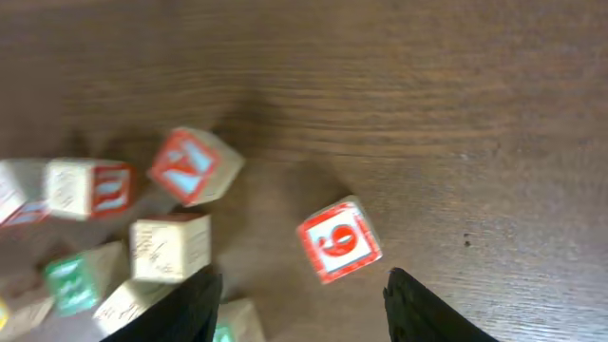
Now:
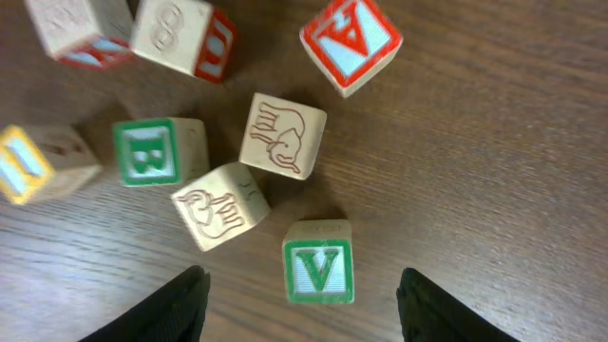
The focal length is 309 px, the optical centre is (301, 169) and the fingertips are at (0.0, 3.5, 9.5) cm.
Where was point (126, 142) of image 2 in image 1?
[55, 279]
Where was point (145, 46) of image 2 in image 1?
[55, 203]
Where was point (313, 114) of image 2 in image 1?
[176, 228]
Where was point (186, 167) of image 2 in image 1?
[102, 289]
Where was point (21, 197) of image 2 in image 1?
out of view
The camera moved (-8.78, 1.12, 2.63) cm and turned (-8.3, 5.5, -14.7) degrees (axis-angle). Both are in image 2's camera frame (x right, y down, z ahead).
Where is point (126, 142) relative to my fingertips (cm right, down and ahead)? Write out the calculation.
Same point in image 1: (55, 279)
Lens distortion: small
Without the rotation = (55, 279) rotated by (8.3, -5.5, 14.7) degrees = (-6, 166)
Disparity in x = -6 − 126 = -132 px
Pixels from centre = -6 − 301 = -307 px
Depth = (focal length × move right − pixels from centre × move ahead) / disparity = (309 × (-8.78) − (-307) × 2.63) / (-132) = (-2713.02 − (-807.41)) / (-132) = -1905.61 / (-132) = 14.4 cm
Right of the camera = (x − centre x) × depth / focal length = (126 − 301) × 14.4 / 309 = -8.2 cm
Down from the camera = (y − centre y) × depth / focal length = (142 − 169) × 14.4 / 309 = -1.3 cm
From the fingertips = (right, down, depth) − fingertips = (-8.2, -1.3, 14.4) − (0.0, 3.5, 9.5) = (-8.2, -4.8, 4.9) cm
Is that point where the fingertips would close? no
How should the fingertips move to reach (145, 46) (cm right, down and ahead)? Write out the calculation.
Same point in image 1: (55, 203)
Lens distortion: small
Without the rotation = (55, 203) rotated by (8.3, -5.5, 14.7) degrees = (5, 86)
Disparity in x = 5 − 145 = -140 px
Pixels from centre = 5 − 301 = -296 px
Depth = (focal length × move right − pixels from centre × move ahead) / disparity = (309 × (-8.78) − (-296) × 2.63) / (-140) = (-2713.02 − (-778.48)) / (-140) = -1934.54 / (-140) = 13.8 cm
Right of the camera = (x − centre x) × depth / focal length = (145 − 301) × 13.8 / 309 = -7.0 cm
Down from the camera = (y − centre y) × depth / focal length = (46 − 169) × 13.8 / 309 = -5.5 cm
From the fingertips = (right, down, depth) − fingertips = (-7.0, -5.5, 13.8) − (0.0, 3.5, 9.5) = (-7.0, -9.0, 4.3) cm
Is that point where the fingertips would close? no
